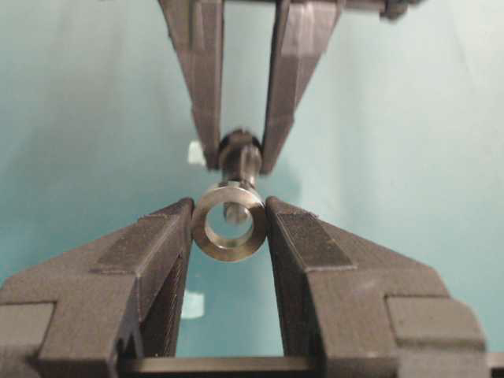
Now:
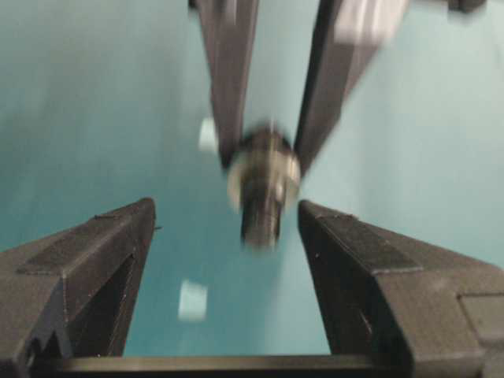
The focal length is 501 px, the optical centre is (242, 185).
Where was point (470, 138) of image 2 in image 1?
[432, 137]
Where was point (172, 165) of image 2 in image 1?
[167, 182]
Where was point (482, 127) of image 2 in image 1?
[442, 127]
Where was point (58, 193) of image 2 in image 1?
[71, 213]
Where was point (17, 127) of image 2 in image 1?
[32, 160]
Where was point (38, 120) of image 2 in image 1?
[50, 153]
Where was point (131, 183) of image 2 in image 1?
[132, 199]
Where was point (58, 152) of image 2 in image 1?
[68, 178]
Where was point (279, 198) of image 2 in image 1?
moved
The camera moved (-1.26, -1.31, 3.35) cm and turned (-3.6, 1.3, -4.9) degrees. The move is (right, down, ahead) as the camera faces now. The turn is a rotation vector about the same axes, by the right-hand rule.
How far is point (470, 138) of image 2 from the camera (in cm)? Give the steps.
Match in image 1: (432, 137)
Lens distortion: small
Without the rotation = (432, 137) rotated by (3.6, -1.3, 4.9) degrees = (425, 122)
Disparity in x = 425 - 470 = -45 px
Pixels from centre = 425 - 242 = 183 px
Depth = (focal length * move right - pixels from centre * move ahead) / disparity = (501 * (-1.26) - 183 * 3.35) / (-45) = (-631.26 - 613.05) / (-45) = -1244.31 / (-45) = 27.7 cm
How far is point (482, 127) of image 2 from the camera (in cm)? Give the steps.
Match in image 1: (442, 127)
Lens distortion: small
Without the rotation = (442, 127) rotated by (3.6, -1.3, 4.9) degrees = (436, 112)
Disparity in x = 436 - 482 = -46 px
Pixels from centre = 436 - 242 = 194 px
Depth = (focal length * move right - pixels from centre * move ahead) / disparity = (501 * (-1.26) - 194 * 3.35) / (-46) = (-631.26 - 649.9) / (-46) = -1281.16 / (-46) = 27.9 cm
